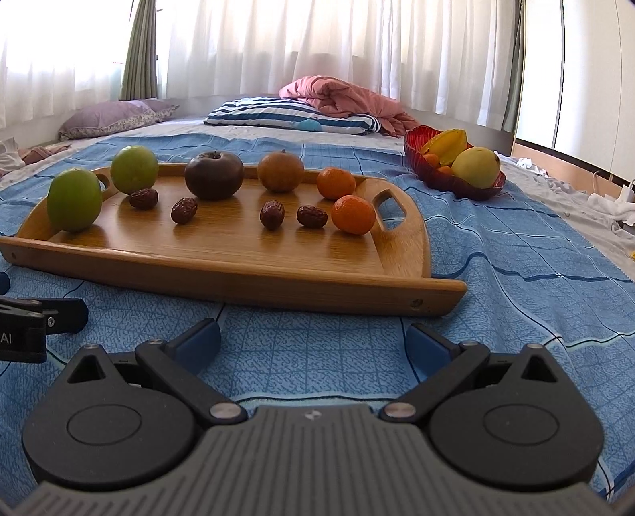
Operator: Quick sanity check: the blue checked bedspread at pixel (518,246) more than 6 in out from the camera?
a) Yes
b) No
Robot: a) Yes
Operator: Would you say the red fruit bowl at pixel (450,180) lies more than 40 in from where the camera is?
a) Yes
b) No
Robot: b) No
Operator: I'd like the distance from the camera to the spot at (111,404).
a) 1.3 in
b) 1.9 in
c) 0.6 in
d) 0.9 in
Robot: b) 1.9 in
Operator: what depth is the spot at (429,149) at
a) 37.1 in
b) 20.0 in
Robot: b) 20.0 in
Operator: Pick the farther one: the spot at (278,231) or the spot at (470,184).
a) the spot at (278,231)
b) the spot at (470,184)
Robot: b) the spot at (470,184)
